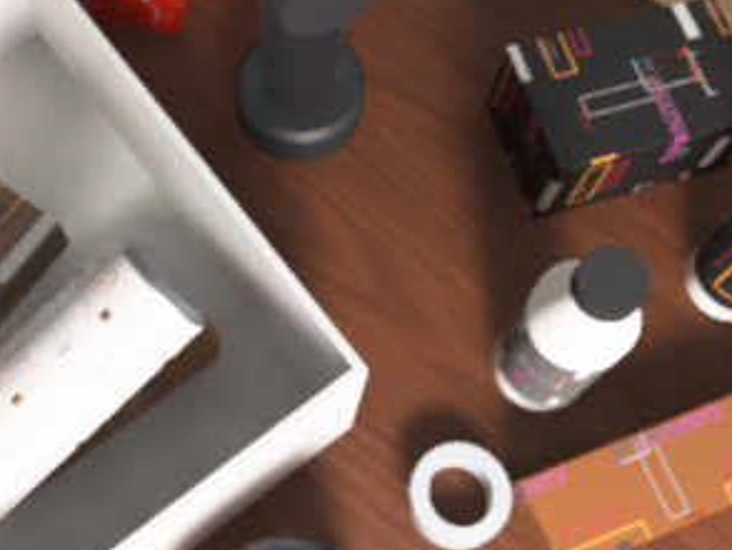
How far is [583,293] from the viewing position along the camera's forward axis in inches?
17.89

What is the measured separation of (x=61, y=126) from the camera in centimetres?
61.2

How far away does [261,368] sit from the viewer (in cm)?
57.6

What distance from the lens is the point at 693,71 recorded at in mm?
579

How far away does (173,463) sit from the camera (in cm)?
55.7

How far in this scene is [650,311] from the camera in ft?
1.988

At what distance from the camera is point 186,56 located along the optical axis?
636 mm
